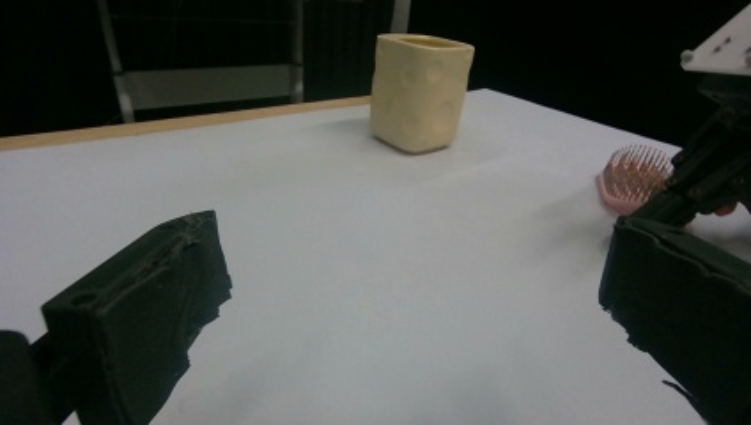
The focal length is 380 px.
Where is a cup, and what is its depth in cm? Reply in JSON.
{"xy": [424, 62], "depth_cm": 36.2}
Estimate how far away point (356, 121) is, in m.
0.491
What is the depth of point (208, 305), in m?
0.084
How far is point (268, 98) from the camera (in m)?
1.889
